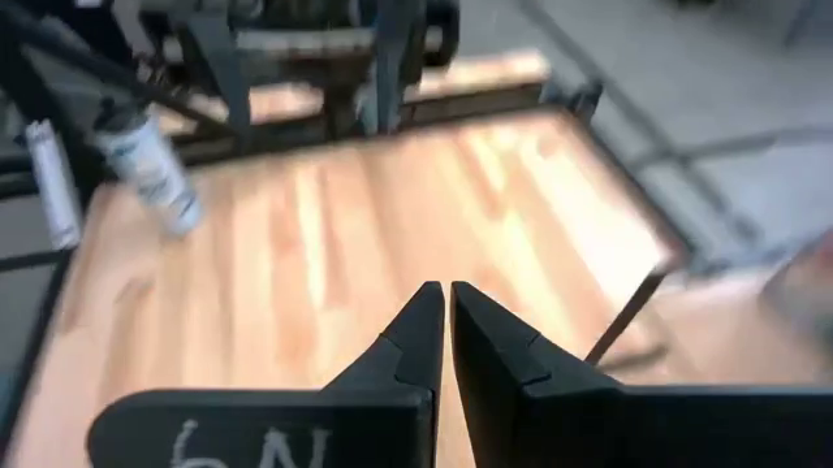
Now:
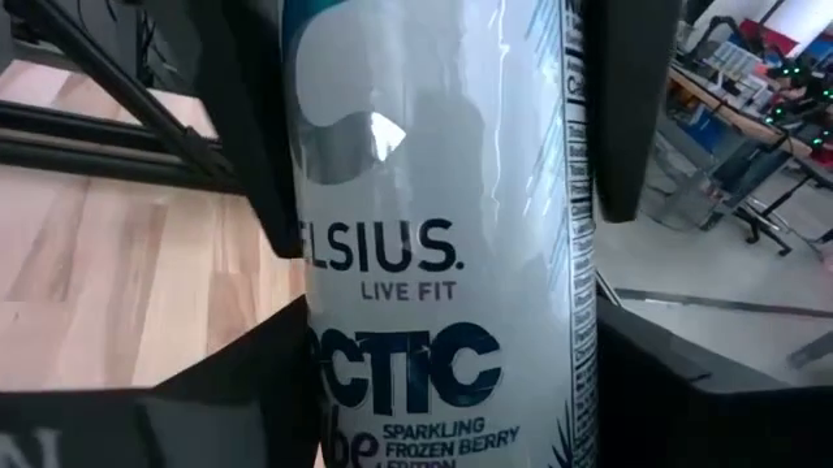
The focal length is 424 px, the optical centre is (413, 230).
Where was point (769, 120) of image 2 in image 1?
out of view
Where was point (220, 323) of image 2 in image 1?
[279, 240]
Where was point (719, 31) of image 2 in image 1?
out of view
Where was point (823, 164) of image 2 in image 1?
out of view
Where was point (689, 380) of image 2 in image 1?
on the gripper
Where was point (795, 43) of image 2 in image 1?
out of view
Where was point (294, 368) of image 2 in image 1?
on the gripper
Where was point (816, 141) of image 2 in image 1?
out of view
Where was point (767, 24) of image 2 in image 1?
out of view
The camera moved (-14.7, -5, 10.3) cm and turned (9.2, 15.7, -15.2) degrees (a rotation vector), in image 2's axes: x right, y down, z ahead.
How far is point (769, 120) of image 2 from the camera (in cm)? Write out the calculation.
Same point in image 1: out of view, so can't triangulate
Depth ≈ 280.4 cm
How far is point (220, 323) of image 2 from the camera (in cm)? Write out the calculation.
Same point in image 1: (279, 240)
Lens distortion: small
Without the rotation = (279, 240) rotated by (-9.2, -15.7, 15.2) degrees = (127, 257)
Shift in x = 127 - 220 = -93 px
Pixels from centre = 127 - 413 = -286 px
Depth = (focal length × move right - pixels from centre × move ahead) / shift = (424 × (-14.7) - (-286) × 10.3) / (-93) = (-6232.8 - (-2945.8)) / (-93) = -3287 / (-93) = 35.3 cm
